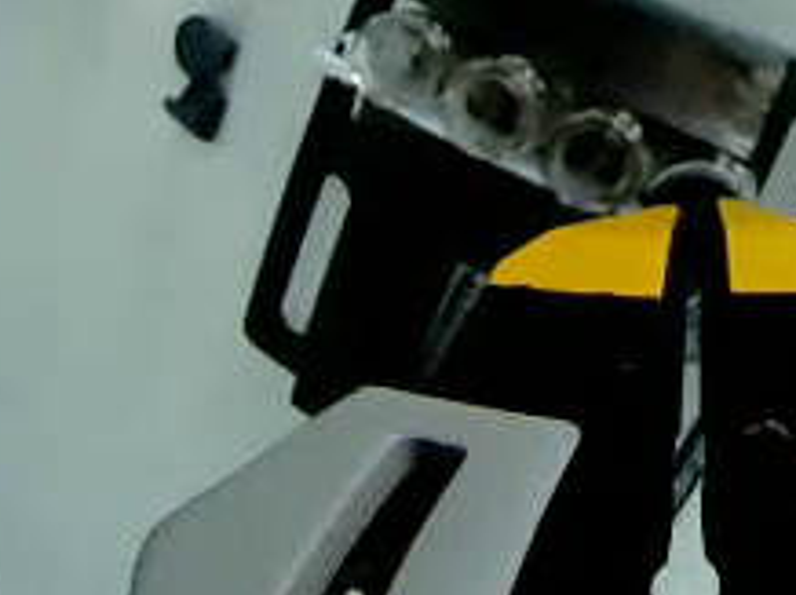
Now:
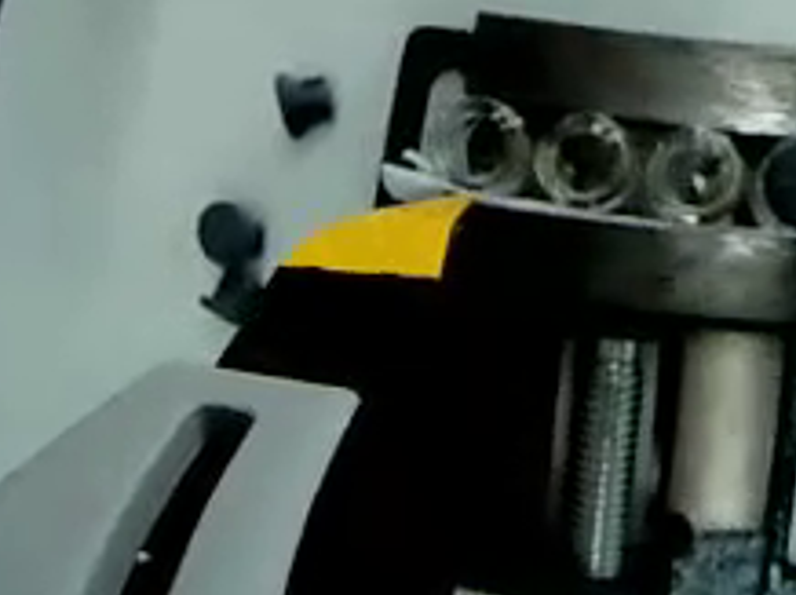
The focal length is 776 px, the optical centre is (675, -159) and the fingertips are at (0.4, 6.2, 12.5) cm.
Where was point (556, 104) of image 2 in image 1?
[493, 39]
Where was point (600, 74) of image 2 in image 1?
[545, 27]
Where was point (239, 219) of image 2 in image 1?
[211, 35]
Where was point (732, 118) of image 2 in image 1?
[658, 107]
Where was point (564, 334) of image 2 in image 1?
[449, 246]
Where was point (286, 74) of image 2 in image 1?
out of view
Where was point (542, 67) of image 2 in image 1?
out of view
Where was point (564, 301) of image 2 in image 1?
[459, 225]
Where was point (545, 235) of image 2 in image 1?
[442, 161]
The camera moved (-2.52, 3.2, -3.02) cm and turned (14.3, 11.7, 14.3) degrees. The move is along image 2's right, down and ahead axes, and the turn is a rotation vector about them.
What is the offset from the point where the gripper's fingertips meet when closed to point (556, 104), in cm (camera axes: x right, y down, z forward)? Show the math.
In image 1: (493, 39)
Lens distortion: small
Without the rotation = (493, 39) rotated by (-14.3, -11.7, -14.3) degrees = (377, 357)
Disparity in y = 357 − 104 = 253 px
Pixels from centre = 357 − (-159) = 516 px
Depth = (focal length × move down − pixels from centre × move ahead) ÷ disparity = (776 × 3.2 − 516 × (-3.02)) ÷ 253 = (2483.2 − (-1558.32)) ÷ 253 = 4041.52 ÷ 253 = 16.0 cm
Right of the camera ≈ -2.6 cm
Down from the camera ≈ 5.7 cm
From the fingertips = (right, down, depth) − fingertips = (-2.6, 5.7, 16.0) − (0.4, 6.2, 12.5) = (-3.0, -0.5, 3.5) cm
If I closed now, would that point be between the fingertips? no
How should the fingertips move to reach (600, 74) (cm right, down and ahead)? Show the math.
In image 1: (545, 27)
Lens distortion: small
Without the rotation = (545, 27) rotated by (-14.3, -11.7, -14.3) degrees = (438, 320)
Disparity in y = 320 − 74 = 246 px
Pixels from centre = 320 − (-159) = 479 px
Depth = (focal length × move down − pixels from centre × move ahead) ÷ disparity = (776 × 3.2 − 479 × (-3.02)) ÷ 246 = (2483.2 − (-1446.58)) ÷ 246 = 3929.78 ÷ 246 = 16.0 cm
Right of the camera ≈ -1.6 cm
Down from the camera ≈ 5.0 cm
From the fingertips = (right, down, depth) − fingertips = (-1.6, 5.0, 16.0) − (0.4, 6.2, 12.5) = (-2.0, -1.2, 3.5) cm
If I closed now, would that point be between the fingertips? no
